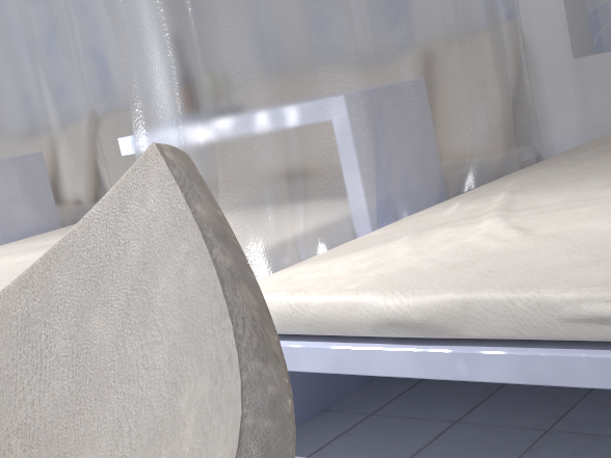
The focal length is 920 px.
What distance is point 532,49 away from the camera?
3.51 meters

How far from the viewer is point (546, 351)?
1458 millimetres

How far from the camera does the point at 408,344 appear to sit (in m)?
1.66

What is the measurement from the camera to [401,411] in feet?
7.15

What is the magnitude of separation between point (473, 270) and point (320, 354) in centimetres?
34

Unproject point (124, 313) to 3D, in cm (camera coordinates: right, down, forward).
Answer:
(-19, 9, 101)

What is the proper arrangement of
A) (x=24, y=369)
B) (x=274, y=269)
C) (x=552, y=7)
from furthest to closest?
(x=552, y=7) > (x=274, y=269) > (x=24, y=369)

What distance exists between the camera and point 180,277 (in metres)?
0.93

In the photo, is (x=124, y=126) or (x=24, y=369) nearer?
(x=24, y=369)

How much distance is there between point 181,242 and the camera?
953mm

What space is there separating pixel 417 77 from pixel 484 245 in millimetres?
1083

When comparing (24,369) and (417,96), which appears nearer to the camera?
(24,369)

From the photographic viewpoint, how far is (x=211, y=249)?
903mm

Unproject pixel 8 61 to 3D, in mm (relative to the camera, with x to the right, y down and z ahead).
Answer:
(-1333, -756, 4264)

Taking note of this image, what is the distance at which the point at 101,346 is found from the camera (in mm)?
1025

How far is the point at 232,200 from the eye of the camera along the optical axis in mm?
2228

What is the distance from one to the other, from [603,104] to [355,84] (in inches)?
51.6

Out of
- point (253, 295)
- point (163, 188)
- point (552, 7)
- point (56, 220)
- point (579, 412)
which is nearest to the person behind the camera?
point (253, 295)

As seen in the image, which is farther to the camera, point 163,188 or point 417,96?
point 417,96

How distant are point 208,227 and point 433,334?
2.50ft

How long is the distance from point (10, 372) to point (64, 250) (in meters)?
0.15

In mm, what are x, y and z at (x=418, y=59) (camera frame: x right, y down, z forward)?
(344, -517, 2789)

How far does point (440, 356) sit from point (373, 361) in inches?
6.0
